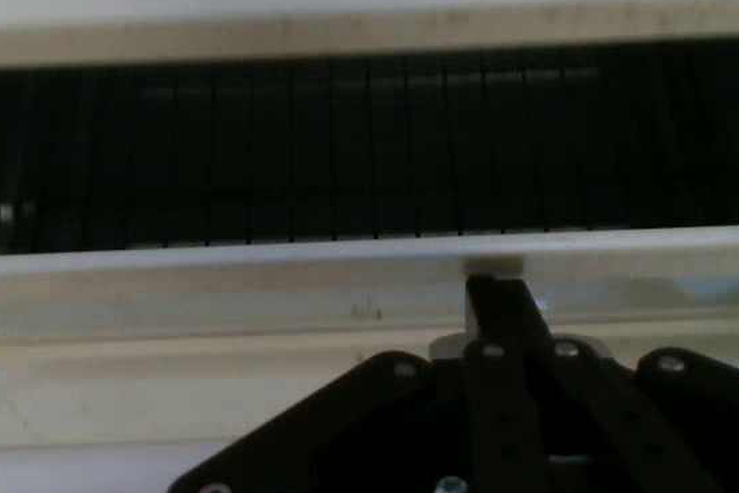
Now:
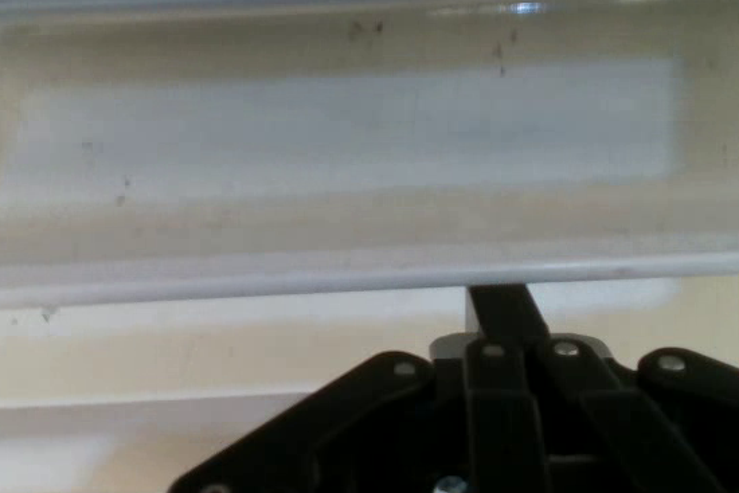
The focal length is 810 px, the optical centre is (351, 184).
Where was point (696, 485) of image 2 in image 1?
on the gripper
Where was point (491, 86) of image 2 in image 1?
hidden
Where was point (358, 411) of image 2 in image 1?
on the gripper
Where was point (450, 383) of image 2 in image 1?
on the gripper
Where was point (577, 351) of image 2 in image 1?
on the gripper
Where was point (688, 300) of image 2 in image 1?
out of view
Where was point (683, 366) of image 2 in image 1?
on the gripper
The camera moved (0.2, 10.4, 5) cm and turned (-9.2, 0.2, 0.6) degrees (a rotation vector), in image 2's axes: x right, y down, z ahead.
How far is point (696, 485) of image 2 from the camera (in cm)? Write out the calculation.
Match in image 1: it moves with the camera, so can't triangulate
Estimated depth ≈ 9.5 cm
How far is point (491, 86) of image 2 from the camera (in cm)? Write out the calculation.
Match in image 1: hidden, so can't triangulate
Estimated depth ≈ 40.5 cm
